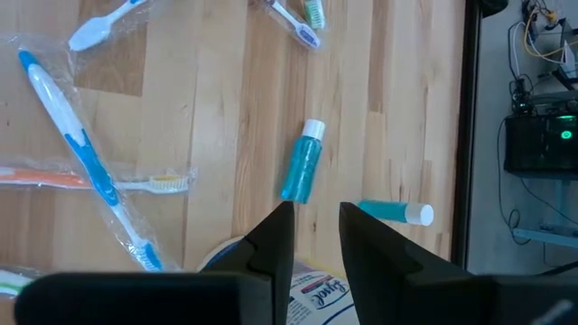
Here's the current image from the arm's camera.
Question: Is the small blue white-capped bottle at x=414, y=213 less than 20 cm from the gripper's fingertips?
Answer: no

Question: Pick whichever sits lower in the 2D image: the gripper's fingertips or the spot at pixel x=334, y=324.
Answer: the spot at pixel x=334, y=324

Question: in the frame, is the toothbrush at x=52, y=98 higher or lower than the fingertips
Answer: higher

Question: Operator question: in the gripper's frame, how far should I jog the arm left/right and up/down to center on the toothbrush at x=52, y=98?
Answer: left by 17.5 cm, up by 2.7 cm

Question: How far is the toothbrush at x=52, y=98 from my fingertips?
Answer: 20.7 cm

